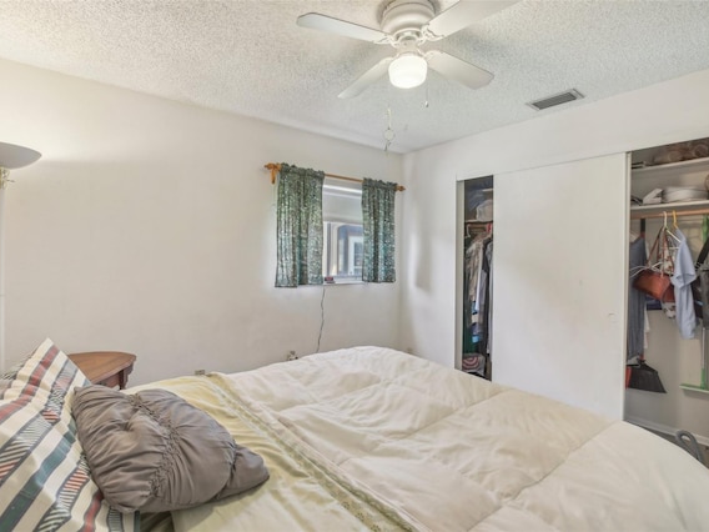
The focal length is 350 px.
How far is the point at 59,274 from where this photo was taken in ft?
6.90

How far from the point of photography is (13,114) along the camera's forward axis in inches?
77.2

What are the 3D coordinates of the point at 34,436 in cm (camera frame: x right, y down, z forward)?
(-67, 36, 71)

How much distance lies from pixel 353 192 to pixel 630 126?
215 cm

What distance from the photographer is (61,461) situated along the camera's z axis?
738 mm

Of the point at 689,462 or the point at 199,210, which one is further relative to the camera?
the point at 199,210

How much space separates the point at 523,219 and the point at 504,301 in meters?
0.71

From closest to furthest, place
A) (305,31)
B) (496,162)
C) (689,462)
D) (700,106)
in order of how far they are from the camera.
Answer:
1. (689,462)
2. (305,31)
3. (700,106)
4. (496,162)

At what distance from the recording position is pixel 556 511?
0.91m

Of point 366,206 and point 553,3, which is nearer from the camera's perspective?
point 553,3

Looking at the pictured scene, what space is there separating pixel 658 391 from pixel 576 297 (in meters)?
0.92

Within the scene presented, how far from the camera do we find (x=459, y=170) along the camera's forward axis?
337 cm

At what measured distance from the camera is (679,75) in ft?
7.25

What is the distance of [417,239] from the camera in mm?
3751

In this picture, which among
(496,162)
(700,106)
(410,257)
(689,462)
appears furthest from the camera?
(410,257)

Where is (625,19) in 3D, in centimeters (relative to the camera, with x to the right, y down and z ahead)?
(125, -114, 169)

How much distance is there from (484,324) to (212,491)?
310 cm

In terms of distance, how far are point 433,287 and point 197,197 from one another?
232 centimetres

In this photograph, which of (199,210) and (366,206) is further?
(366,206)

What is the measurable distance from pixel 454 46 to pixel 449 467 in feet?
6.44

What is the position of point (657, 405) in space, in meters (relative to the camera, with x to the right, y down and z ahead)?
(2.26, 1.04, 2.75)

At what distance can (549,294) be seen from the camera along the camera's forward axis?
2809 mm

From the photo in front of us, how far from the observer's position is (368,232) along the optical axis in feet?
11.4
